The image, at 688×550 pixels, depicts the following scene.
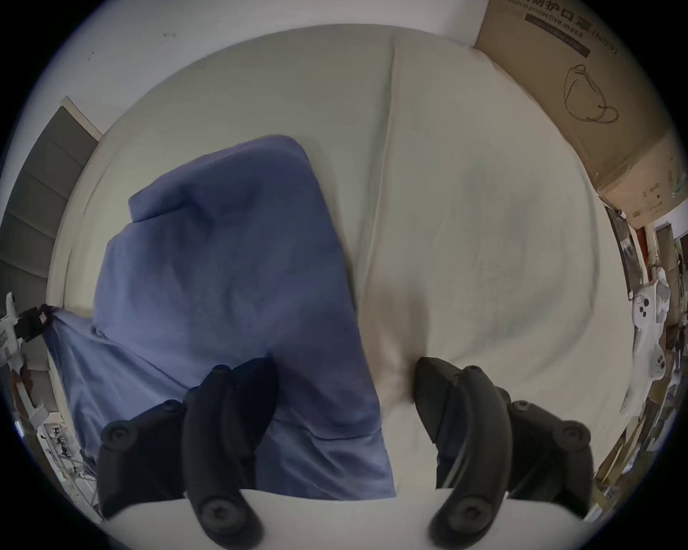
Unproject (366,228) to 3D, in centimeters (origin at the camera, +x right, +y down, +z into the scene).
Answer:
(1.2, -2.6, 10.9)

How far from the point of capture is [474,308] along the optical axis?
0.10 m

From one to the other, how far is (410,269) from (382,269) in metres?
0.01

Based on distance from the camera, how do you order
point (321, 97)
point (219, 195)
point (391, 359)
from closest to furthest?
point (391, 359) < point (219, 195) < point (321, 97)

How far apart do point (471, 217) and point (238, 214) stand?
15.1 centimetres

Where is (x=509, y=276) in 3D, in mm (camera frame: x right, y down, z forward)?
(105, 1, 101)

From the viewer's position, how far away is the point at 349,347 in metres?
0.10

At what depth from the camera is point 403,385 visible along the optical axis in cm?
9.3

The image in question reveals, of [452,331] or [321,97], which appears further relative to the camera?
[321,97]

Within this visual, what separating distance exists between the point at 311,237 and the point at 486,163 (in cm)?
14.9

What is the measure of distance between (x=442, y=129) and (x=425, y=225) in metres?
0.10

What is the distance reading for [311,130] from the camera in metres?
0.13

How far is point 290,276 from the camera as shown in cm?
10.7

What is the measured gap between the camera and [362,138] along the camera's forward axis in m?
0.12

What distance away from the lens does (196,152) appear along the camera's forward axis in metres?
0.13

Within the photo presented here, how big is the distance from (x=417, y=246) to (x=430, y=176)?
5.3cm

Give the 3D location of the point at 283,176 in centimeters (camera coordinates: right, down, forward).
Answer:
(-4.0, -6.6, 12.2)

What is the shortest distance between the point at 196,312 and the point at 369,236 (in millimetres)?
114

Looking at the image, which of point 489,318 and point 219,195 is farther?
point 219,195

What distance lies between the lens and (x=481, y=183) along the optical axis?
4.56 inches

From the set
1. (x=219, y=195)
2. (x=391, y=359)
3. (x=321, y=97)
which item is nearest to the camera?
(x=391, y=359)

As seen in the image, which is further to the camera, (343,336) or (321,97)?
(321,97)

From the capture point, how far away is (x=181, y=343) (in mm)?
101
